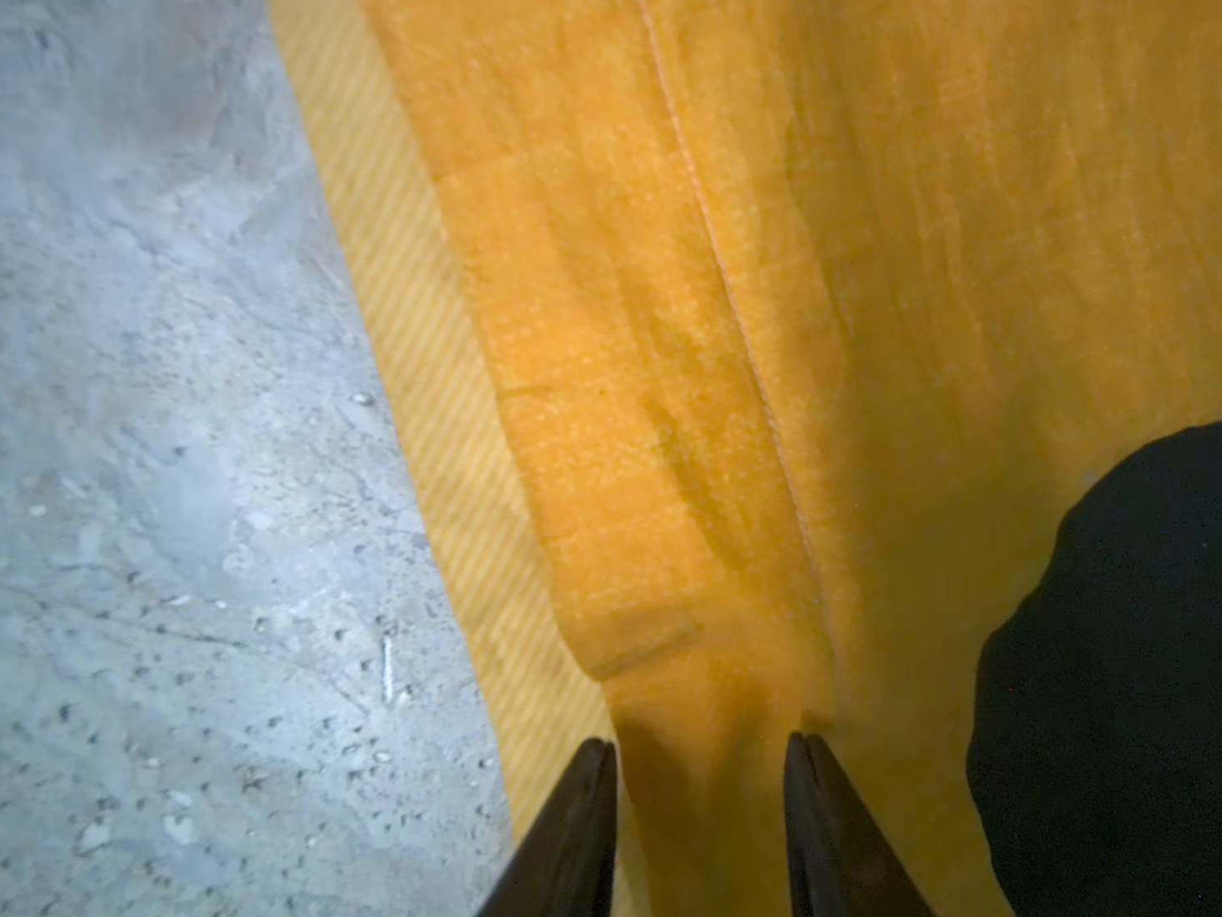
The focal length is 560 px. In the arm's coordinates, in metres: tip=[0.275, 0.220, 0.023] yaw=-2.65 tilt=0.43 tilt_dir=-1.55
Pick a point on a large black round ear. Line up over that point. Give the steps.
Large black round ear: pixel (1210, 756)
Spot straight below the gripper: (682, 763)
Gap right in the image ~ 0.131 m
Gap up in the image ~ -0.019 m
Image right, in the arm's axes = (cos(yaw), sin(yaw)) = (cos(-2.65), sin(-2.65)) = (-0.882, -0.472)
Image up, in the arm's axes = (-sin(yaw), cos(yaw)) = (0.472, -0.882)
Move = gap right * image right + gap up * image up = 0.131 * (-0.882, -0.472) + (-0.019) * (0.472, -0.882) = (-0.125, -0.045) m
Goal = tip + move = (0.275, 0.220) + (-0.125, -0.045) = (0.150, 0.175) m
Distance to move = sqrt((-0.125)**2 + (-0.045)**2) = 0.133 m
Lined up already (within 0.02 m)? 0.133 >= 0.02, so no
